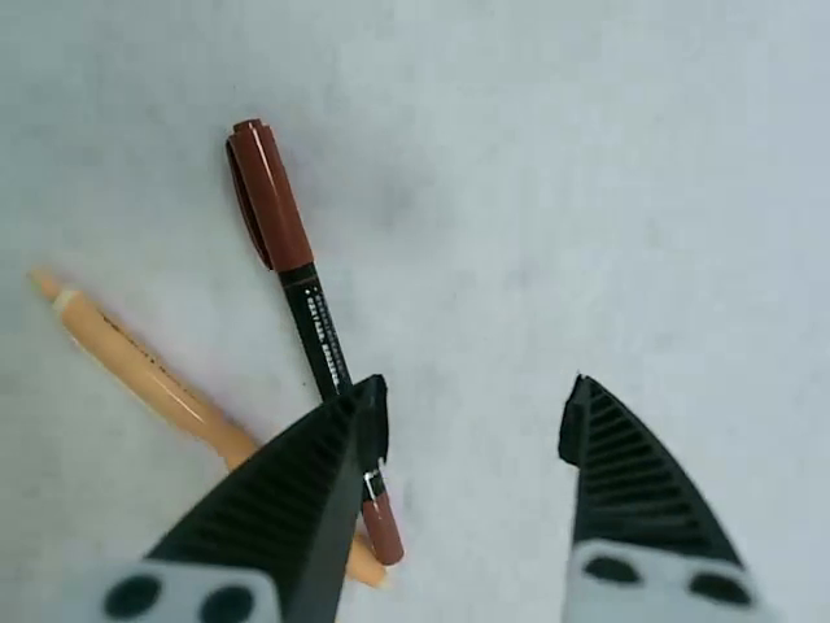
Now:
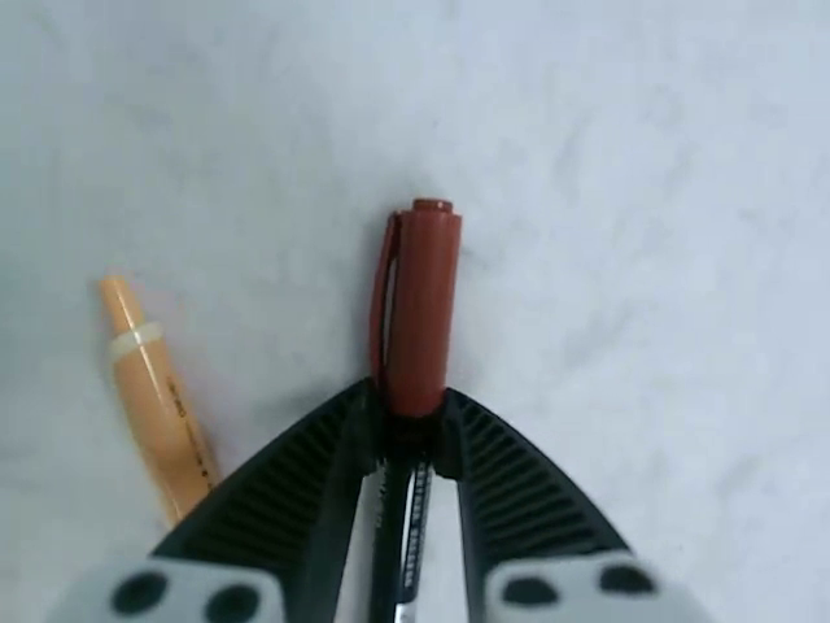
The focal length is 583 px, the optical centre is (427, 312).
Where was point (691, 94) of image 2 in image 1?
[422, 20]
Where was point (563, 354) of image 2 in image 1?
[386, 234]
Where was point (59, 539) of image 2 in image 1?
[82, 434]
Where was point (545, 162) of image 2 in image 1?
[331, 99]
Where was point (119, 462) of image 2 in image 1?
[106, 374]
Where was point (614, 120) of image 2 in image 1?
[370, 55]
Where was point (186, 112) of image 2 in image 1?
[78, 130]
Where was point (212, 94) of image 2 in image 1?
[91, 113]
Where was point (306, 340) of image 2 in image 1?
[202, 265]
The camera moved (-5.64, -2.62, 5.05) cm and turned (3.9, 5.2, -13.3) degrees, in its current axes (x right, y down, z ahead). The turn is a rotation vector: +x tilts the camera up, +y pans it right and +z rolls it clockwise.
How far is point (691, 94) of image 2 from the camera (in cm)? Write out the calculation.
Match in image 1: (422, 20)
Lens distortion: small
Corrected for the turn = (422, 20) rotated by (-3.9, -5.2, 13.3) degrees = (431, 68)
Parallax in x = 431 - 691 = -260 px
Pixels from centre = 431 - 427 = 4 px
Depth = (focal length * move right - pixels from centre * move ahead) / parallax = (583 * (-5.64) - 4 * 5.05) / (-260) = (-3288.12 - 20.2) / (-260) = -3308.32 / (-260) = 12.7 cm
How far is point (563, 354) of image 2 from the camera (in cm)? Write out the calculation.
Match in image 1: (386, 234)
Lens distortion: small
Corrected for the turn = (386, 234) rotated by (-3.9, -5.2, 13.3) degrees = (348, 260)
Parallax in x = 348 - 563 = -215 px
Pixels from centre = 348 - 427 = -79 px
Depth = (focal length * move right - pixels from centre * move ahead) / parallax = (583 * (-5.64) - (-79) * 5.05) / (-215) = (-3288.12 - (-398.95)) / (-215) = -2889.17 / (-215) = 13.4 cm
